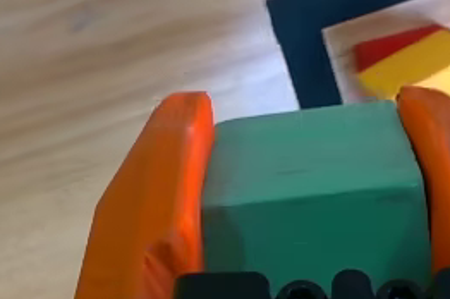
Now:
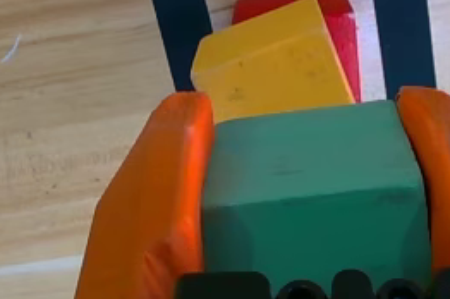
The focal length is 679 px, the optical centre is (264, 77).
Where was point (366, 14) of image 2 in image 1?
out of view
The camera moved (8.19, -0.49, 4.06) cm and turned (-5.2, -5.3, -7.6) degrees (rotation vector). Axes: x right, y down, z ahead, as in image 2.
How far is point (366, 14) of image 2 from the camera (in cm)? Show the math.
Same point in image 1: out of view, so can't triangulate
Estimated depth ≈ 25.7 cm
